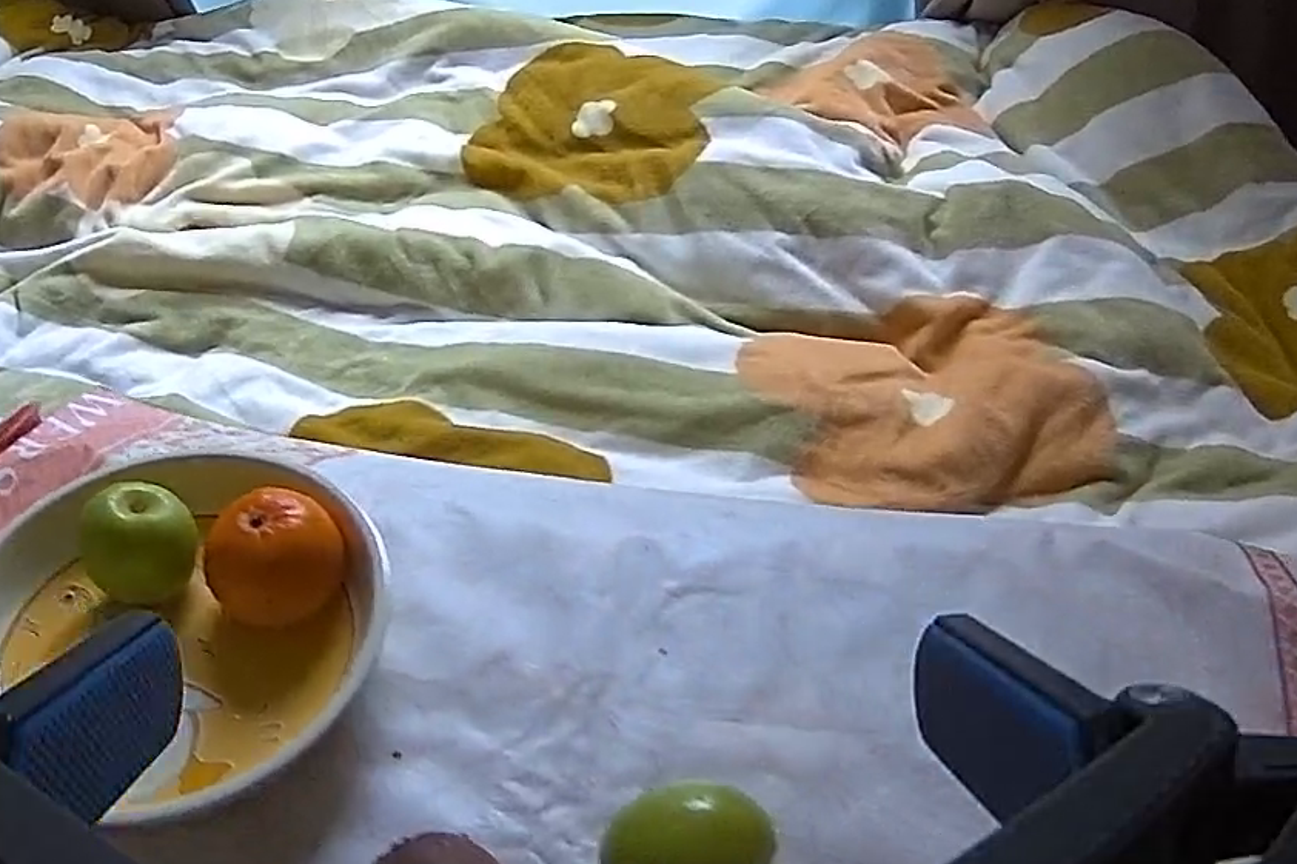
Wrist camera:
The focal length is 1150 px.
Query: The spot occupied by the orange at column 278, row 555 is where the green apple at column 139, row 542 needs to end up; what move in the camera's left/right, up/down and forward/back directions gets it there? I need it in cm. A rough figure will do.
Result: right 6, then down 0, then back 1
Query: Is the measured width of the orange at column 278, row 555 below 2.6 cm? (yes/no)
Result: No.
